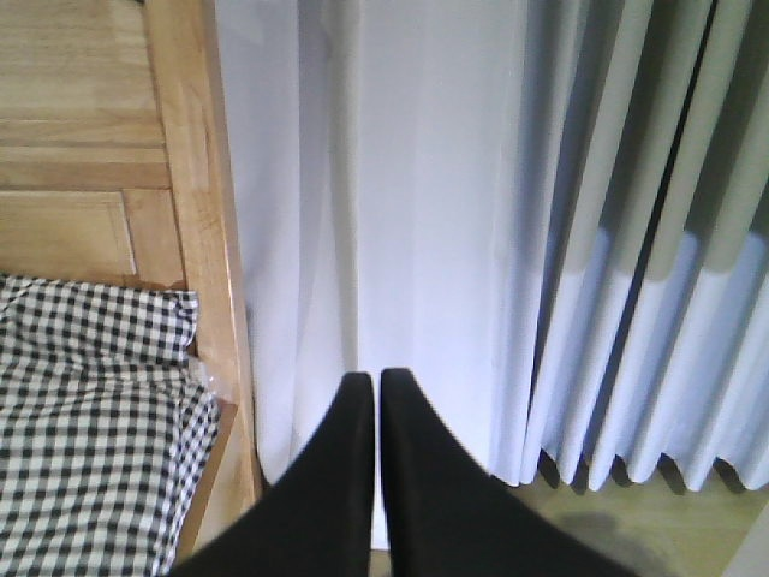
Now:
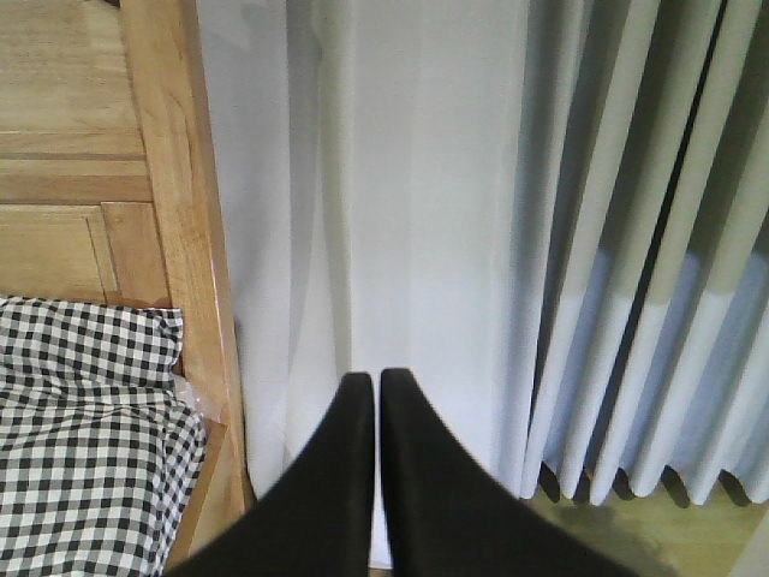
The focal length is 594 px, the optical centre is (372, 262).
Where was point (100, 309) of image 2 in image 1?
[119, 291]
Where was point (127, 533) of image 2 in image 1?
[147, 498]
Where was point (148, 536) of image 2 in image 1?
[165, 501]
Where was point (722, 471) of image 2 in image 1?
[717, 459]
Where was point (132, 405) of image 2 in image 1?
[150, 382]
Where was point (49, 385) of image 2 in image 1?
[71, 361]
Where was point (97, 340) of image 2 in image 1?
[117, 320]
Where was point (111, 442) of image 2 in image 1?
[131, 413]
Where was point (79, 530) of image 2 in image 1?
[103, 492]
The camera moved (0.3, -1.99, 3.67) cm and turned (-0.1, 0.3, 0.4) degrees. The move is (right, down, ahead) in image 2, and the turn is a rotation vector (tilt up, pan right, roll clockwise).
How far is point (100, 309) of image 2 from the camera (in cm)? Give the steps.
In image 1: (119, 291)
Lens distortion: small
With the camera's turn undone = (119, 291) rotated by (0.1, -0.3, -0.4) degrees = (116, 292)
Shift in y = 292 − 309 = -17 px
Pixels from centre = 292 − 262 = 30 px
Depth = (focal length × move down − pixels from centre × move ahead) / shift = (594 × (-1.99) − 30 × 3.67) / (-17) = (-1182.06 − 110.1) / (-17) = -1292.16 / (-17) = 76.0 cm
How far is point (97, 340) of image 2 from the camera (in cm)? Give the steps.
In image 1: (117, 320)
Lens distortion: small
With the camera's turn undone = (117, 320) rotated by (0.1, -0.3, -0.4) degrees = (114, 321)
Shift in y = 321 − 340 = -19 px
Pixels from centre = 321 − 262 = 59 px
Depth = (focal length × move down − pixels from centre × move ahead) / shift = (594 × (-1.99) − 59 × 3.67) / (-19) = (-1182.06 − 216.53) / (-19) = -1398.59 / (-19) = 73.6 cm
